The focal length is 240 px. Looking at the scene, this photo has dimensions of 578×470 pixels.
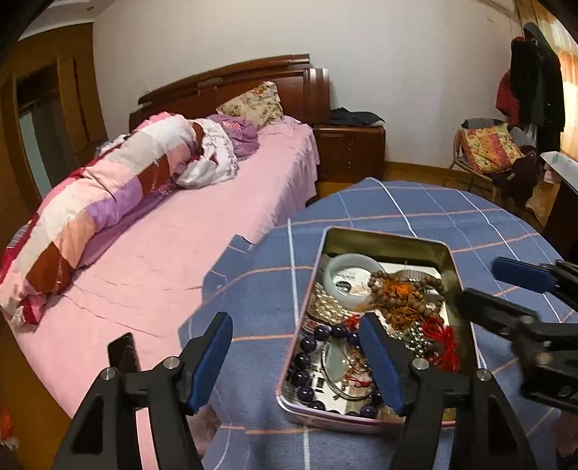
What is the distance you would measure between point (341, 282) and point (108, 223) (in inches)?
30.09

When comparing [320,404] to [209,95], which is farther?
[209,95]

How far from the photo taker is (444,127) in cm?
165.4

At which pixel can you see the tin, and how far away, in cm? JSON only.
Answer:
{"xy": [384, 236], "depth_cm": 25.1}

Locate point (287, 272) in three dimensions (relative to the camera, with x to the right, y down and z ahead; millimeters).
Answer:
(-2, 42, 265)

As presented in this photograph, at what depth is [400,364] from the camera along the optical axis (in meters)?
0.068

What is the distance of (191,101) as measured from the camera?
5.660 ft

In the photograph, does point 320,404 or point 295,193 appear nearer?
point 320,404

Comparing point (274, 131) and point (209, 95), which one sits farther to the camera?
point (209, 95)

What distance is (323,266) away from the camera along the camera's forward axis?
256mm

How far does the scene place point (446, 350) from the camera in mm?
135

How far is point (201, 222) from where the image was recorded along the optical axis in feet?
2.194

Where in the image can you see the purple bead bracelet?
[311,355]

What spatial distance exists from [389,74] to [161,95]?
2.088 meters

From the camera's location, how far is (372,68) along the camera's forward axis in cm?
151.2

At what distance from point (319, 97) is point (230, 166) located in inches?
42.72

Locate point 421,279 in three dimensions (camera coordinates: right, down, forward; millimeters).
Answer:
(132, 42, 205)

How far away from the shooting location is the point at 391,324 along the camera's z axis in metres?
0.198

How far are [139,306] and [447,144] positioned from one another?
2464 mm
